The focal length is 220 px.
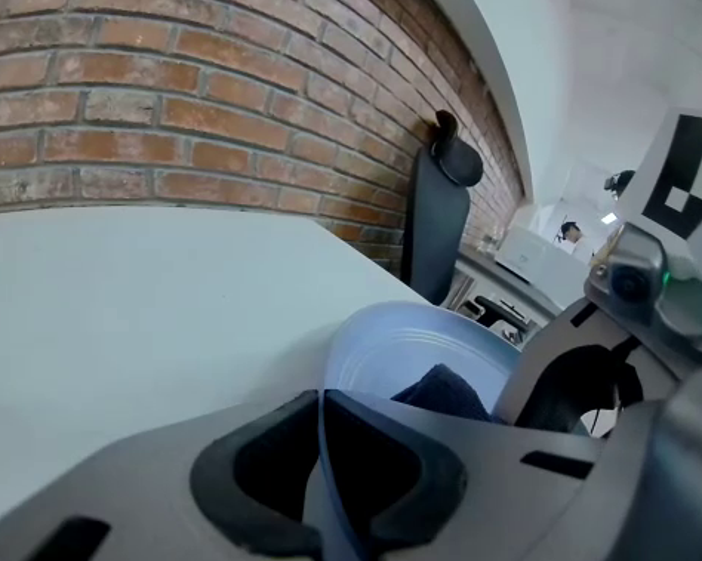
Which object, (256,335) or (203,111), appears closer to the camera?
(256,335)

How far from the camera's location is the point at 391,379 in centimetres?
16.6

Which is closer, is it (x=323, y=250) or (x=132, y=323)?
(x=132, y=323)

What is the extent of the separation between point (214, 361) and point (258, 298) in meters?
0.09

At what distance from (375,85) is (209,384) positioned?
64.3 centimetres

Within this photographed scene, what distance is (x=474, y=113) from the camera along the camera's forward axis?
76.0cm

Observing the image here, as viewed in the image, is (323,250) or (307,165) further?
(307,165)

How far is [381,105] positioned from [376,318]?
1.837 ft

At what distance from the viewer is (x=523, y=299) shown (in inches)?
32.50

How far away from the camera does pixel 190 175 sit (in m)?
0.30

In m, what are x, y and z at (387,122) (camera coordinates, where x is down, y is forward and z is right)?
(-0.415, 0.523, 0.105)

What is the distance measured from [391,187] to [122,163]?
2.187ft

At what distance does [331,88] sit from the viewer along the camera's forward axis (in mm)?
382

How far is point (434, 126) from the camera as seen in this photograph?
2.130 feet

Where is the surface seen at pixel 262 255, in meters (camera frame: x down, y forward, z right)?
(-0.034, 0.283, -0.117)

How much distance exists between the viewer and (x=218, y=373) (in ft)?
0.41

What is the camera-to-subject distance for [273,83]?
31.0 cm

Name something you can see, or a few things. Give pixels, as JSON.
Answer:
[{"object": "brick wall", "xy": [141, 70]}]
